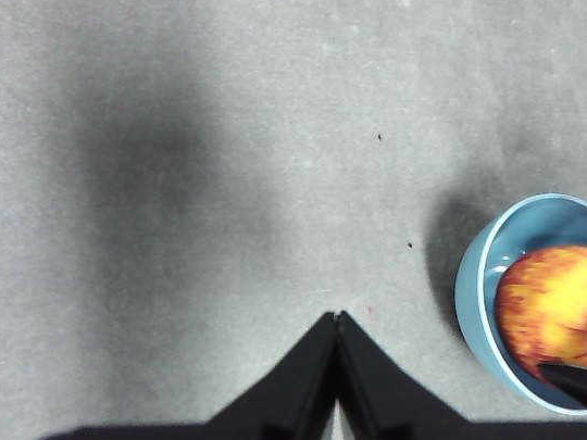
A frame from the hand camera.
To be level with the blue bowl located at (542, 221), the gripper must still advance 17.7 cm.
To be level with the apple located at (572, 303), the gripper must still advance 11.1 cm.
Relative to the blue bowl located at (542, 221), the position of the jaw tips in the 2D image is lower.
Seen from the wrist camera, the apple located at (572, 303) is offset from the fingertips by 11.6 cm to the right.
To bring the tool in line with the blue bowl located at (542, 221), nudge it right.
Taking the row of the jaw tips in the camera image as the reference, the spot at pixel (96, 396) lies below it.
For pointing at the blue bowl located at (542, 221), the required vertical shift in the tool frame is down.
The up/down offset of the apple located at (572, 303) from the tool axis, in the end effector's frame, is 5.0 cm down.
